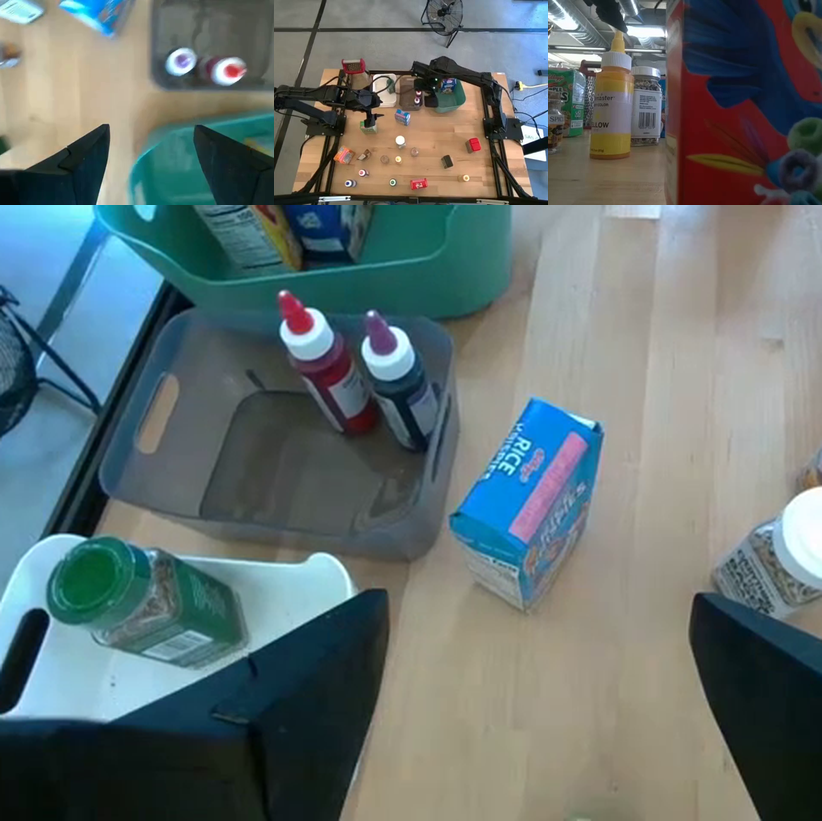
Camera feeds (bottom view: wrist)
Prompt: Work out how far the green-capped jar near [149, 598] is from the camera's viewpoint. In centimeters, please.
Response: It's 27.3 centimeters away.

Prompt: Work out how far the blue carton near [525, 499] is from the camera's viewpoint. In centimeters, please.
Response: It's 23.7 centimeters away.

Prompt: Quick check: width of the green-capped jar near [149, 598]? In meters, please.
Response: I'd put it at 0.058 meters.

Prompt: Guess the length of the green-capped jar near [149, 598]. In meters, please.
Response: Roughly 0.108 meters.

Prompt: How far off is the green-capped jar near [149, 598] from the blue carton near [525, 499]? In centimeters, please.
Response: Around 19.3 centimeters.

